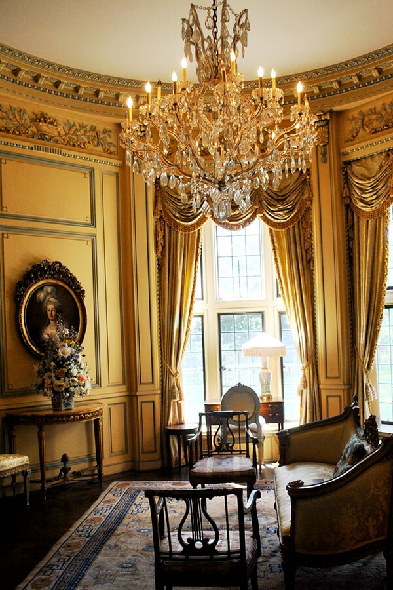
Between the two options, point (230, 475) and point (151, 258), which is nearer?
point (230, 475)

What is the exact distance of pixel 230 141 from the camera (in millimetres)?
4008

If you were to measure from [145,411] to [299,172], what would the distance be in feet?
10.7

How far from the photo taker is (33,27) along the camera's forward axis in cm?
507

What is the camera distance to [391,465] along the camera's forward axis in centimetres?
336

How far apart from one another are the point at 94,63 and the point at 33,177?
4.34ft

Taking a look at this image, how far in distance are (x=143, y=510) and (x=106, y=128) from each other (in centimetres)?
419

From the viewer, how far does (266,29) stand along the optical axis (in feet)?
17.5

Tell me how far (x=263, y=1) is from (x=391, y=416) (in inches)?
171

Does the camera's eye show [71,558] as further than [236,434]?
No

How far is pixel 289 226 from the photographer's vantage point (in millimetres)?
6664

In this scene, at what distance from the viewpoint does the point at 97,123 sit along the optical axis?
670 cm

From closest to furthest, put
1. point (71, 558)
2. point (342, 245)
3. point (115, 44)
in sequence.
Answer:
point (71, 558), point (115, 44), point (342, 245)

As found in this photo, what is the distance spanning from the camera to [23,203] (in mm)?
6055

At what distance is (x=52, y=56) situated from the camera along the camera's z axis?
18.7 ft

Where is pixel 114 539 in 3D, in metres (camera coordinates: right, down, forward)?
(-0.62, 1.86, 4.44)

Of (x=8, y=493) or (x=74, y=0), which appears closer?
(x=74, y=0)

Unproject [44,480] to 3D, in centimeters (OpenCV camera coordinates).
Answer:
(-146, 179, 563)

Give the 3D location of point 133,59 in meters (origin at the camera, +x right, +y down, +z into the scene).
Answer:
(-0.63, -2.35, 5.84)

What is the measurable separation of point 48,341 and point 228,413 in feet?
6.78

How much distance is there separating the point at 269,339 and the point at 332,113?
264cm

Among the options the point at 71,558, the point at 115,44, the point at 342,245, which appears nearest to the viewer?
the point at 71,558

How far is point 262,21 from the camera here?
5172mm
